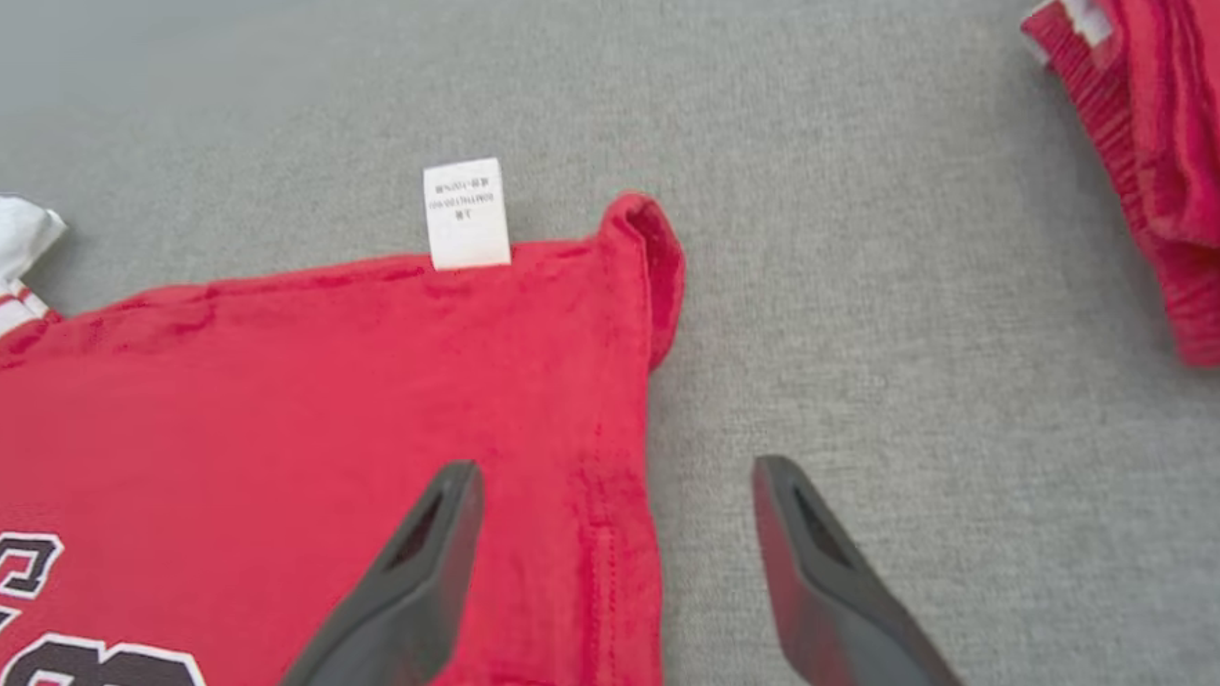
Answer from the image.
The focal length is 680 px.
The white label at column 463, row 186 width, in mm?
My estimate is 26 mm.
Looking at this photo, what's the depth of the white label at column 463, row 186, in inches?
8.8 in, roughly.
